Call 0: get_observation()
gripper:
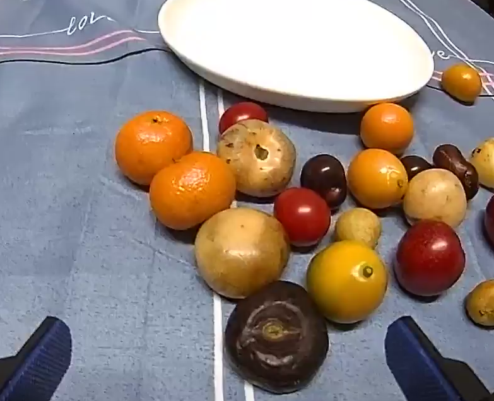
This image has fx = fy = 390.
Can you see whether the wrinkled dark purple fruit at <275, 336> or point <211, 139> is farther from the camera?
Point <211, 139>
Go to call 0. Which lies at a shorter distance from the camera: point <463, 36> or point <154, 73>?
Point <154, 73>
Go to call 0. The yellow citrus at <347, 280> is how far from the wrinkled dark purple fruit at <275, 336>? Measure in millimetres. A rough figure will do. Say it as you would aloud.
Thirty-eight millimetres
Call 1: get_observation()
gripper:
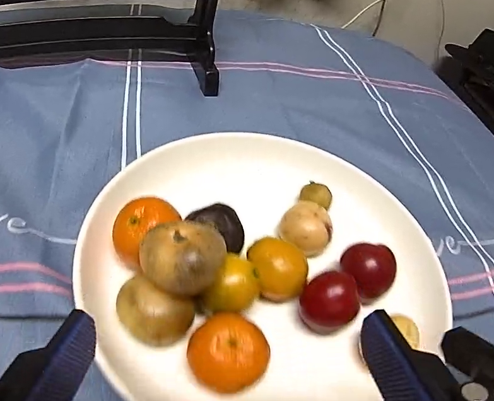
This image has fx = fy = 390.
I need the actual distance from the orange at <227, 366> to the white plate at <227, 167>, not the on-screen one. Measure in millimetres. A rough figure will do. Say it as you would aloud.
One hundred seventy-one millimetres
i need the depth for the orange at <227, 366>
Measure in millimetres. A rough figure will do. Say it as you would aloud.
One hundred eighty-four millimetres
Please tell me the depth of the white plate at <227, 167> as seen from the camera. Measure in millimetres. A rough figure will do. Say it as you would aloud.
Three hundred fifteen millimetres
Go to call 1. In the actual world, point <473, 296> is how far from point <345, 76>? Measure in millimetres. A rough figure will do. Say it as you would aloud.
Three hundred thirty-nine millimetres
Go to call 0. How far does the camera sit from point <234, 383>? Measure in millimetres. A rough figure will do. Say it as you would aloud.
One hundred fifty-four millimetres
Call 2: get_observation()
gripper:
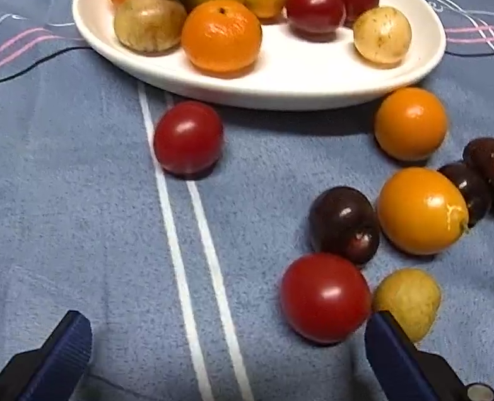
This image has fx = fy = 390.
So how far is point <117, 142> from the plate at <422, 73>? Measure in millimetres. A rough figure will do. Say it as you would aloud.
One hundred sixty-two millimetres
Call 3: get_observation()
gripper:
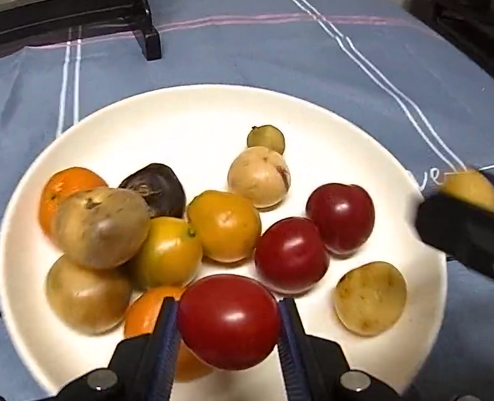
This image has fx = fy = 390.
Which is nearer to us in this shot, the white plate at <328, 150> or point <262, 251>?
Point <262, 251>
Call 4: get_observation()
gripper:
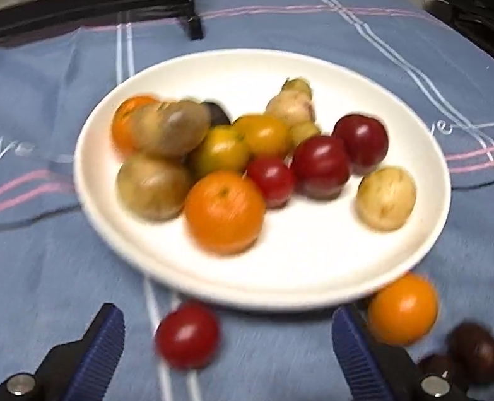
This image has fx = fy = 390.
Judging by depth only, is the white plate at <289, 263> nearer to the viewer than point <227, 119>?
Yes
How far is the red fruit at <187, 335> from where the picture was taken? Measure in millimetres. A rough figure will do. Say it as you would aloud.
One hundred sixty-four millimetres
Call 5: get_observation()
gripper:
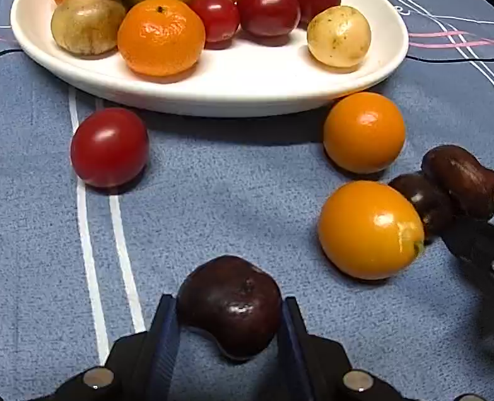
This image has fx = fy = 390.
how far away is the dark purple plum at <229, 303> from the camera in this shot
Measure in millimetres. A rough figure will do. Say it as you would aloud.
One hundred six millimetres
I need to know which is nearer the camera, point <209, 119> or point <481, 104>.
Point <209, 119>
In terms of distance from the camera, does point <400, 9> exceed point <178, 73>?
Yes
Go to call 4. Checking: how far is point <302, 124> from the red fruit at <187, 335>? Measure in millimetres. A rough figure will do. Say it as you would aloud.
One hundred seventy-two millimetres
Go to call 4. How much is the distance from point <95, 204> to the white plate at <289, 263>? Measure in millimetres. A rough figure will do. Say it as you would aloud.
One hundred fifteen millimetres
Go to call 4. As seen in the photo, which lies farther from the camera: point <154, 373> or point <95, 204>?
Point <95, 204>
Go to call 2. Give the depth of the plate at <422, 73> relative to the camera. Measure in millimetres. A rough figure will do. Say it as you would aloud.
One hundred eighty-four millimetres
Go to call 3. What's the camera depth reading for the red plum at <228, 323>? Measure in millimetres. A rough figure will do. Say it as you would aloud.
One hundred one millimetres
